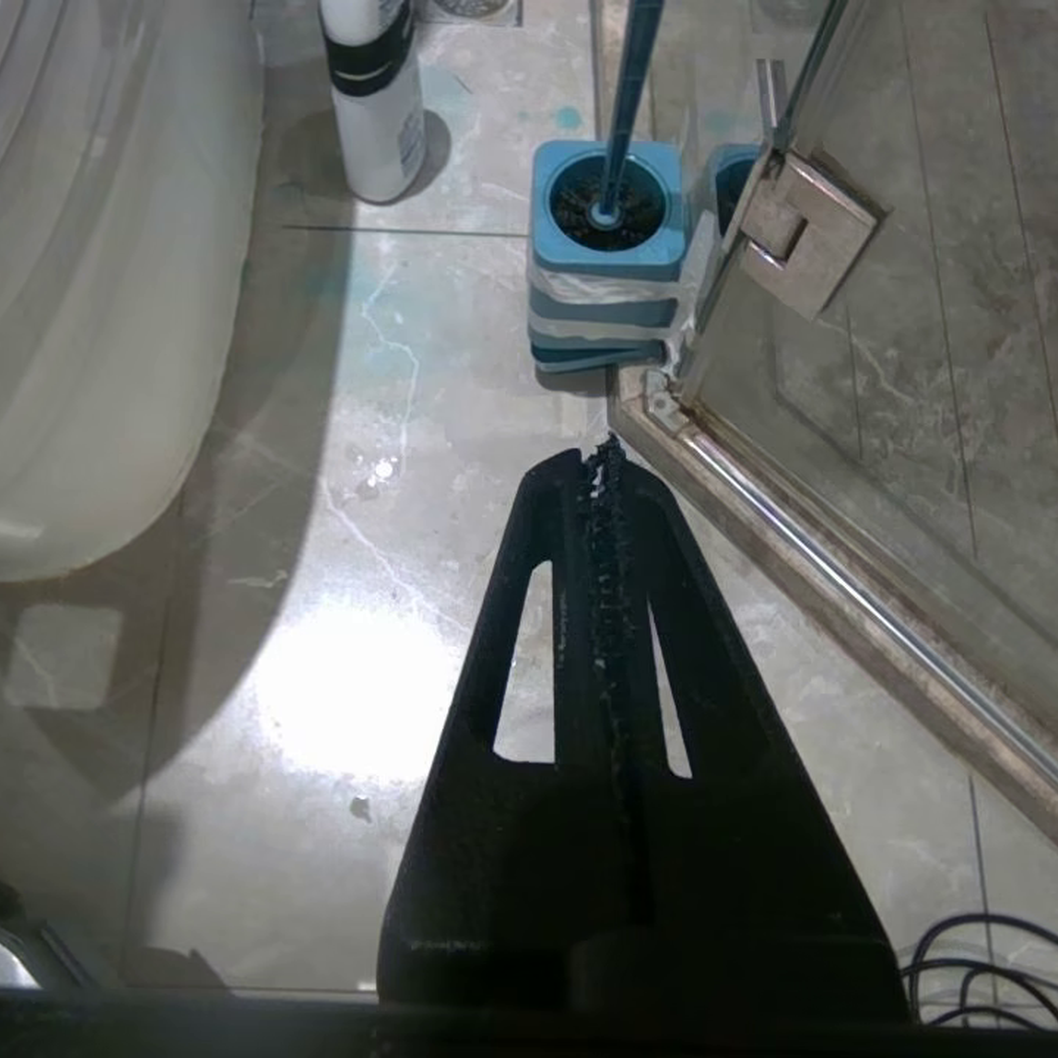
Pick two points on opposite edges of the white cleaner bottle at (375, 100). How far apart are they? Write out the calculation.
Actual size ≈ 6.9 cm
Edge pixels: (334, 104), (421, 96)
Size in pixels = √((421 − 334)² + (104 − 96)²) = 87 px
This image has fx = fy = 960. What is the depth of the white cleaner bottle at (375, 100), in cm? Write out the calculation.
Distance = focal length × actual size ÷ size in pixels = 960 × 6.9 ÷ 87 = 76.1 cm
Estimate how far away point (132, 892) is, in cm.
62.4
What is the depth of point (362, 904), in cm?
61.4
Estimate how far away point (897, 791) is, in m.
0.65
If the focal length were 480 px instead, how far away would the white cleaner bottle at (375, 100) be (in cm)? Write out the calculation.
Distance = focal length × actual size ÷ size in pixels = 480 × 6.9 ÷ 87 = 38.1 cm
